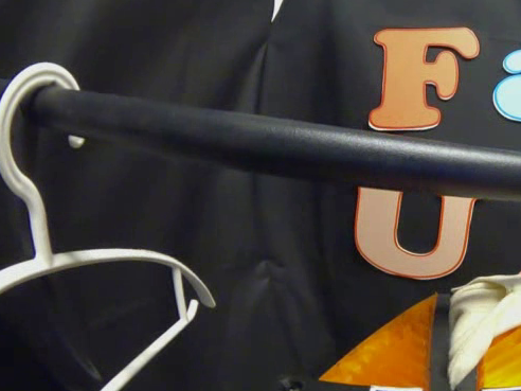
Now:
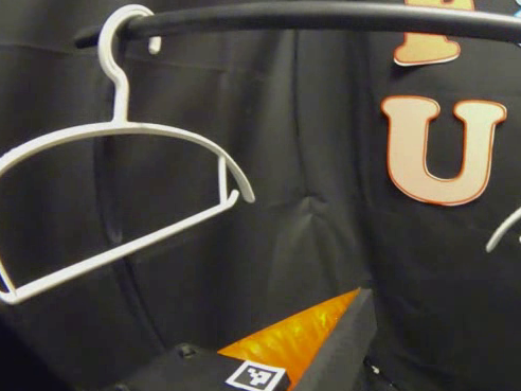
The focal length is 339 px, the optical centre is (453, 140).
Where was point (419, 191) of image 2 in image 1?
[389, 263]
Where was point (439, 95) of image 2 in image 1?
hidden
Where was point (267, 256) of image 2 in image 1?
[223, 324]
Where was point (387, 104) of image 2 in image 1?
hidden
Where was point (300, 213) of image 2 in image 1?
[256, 276]
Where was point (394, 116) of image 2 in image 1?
hidden
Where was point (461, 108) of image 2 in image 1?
hidden
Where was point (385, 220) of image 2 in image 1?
[349, 288]
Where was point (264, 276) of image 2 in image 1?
[220, 343]
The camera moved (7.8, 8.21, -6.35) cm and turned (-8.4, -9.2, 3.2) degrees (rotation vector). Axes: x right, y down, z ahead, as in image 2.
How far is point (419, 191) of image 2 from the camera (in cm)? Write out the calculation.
In image 1: (389, 263)
Lens distortion: too large to triangulate
Depth by eye ≈ 94.2 cm
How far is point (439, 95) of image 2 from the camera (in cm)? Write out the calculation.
In image 1: hidden, so can't triangulate
Depth by eye ≈ 91.2 cm
